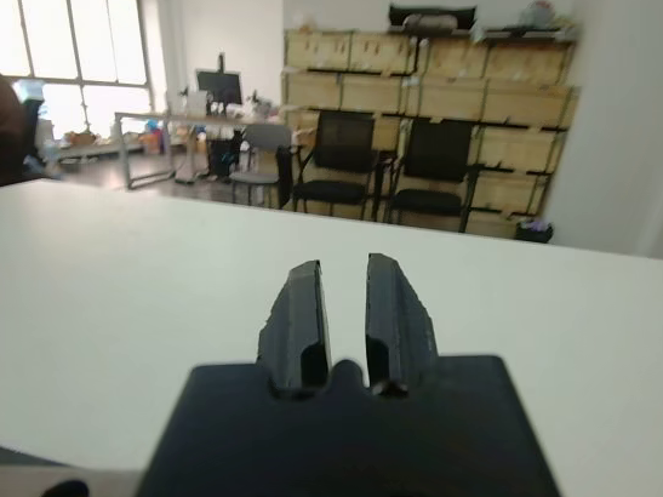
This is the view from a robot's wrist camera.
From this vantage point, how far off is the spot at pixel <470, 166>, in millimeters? 2357 millimeters
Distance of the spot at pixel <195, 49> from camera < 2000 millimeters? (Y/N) N
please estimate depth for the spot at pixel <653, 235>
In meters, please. 1.92 meters
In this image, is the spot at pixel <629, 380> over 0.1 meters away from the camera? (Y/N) Y
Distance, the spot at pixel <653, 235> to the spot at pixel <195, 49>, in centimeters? 438 centimeters
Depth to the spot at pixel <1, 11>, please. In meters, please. 3.35 meters
